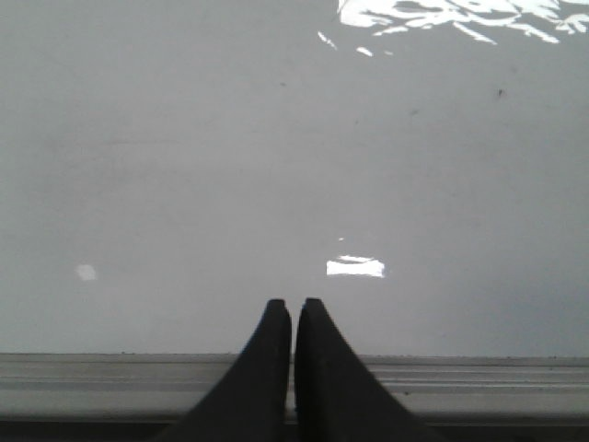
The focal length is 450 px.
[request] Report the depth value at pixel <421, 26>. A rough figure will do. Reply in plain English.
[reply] The estimated depth of pixel <421, 26> from the camera is 7in.
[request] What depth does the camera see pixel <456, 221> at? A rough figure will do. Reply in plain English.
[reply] The distance from the camera to pixel <456, 221> is 6in.
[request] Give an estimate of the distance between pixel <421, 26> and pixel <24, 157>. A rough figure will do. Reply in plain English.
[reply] Measured in 3D, the distance from pixel <421, 26> to pixel <24, 157> is 6in.
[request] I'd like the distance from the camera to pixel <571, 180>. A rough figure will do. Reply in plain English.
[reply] The distance from the camera to pixel <571, 180> is 6in.
